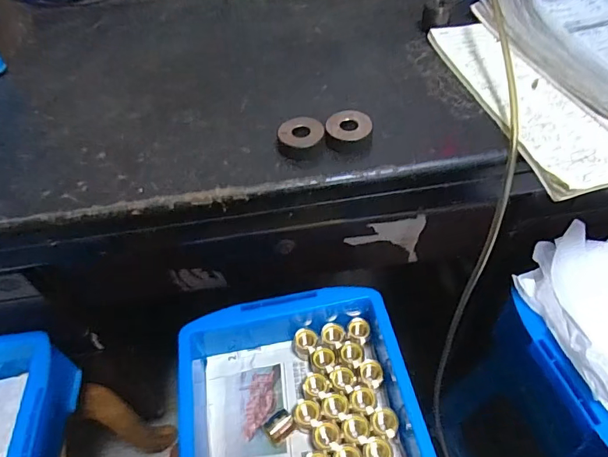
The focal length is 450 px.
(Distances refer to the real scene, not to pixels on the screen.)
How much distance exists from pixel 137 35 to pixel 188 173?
26.1 centimetres

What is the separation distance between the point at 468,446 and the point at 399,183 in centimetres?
61.5

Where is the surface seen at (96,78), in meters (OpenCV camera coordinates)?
(-0.223, -0.162, 0.481)

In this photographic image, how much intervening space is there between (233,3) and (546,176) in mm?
446

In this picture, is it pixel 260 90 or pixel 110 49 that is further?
pixel 110 49

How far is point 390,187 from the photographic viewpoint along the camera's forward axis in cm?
37.8

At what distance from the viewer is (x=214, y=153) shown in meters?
0.39

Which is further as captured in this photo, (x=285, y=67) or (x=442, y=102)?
(x=285, y=67)

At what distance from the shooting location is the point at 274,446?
492 mm

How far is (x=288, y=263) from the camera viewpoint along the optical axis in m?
0.97

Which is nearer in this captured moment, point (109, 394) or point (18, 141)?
point (18, 141)

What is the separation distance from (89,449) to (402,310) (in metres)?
0.73

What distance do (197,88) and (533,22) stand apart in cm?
36.3

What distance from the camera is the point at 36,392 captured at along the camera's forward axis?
19.47 inches

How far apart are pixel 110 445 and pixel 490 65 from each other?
97.4cm

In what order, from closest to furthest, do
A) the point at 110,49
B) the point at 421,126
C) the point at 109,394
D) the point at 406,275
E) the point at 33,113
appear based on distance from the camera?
1. the point at 421,126
2. the point at 33,113
3. the point at 110,49
4. the point at 109,394
5. the point at 406,275

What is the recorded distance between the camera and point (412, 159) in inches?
14.71

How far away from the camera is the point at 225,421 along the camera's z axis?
521mm

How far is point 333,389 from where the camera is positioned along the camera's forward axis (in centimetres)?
50.8

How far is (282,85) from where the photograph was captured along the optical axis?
456 mm

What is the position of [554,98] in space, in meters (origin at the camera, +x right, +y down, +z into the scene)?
(0.230, -0.119, 0.409)

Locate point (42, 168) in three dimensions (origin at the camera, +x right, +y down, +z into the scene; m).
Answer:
(-0.230, -0.052, 0.391)

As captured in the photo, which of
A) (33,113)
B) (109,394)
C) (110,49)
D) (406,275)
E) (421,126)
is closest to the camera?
(421,126)
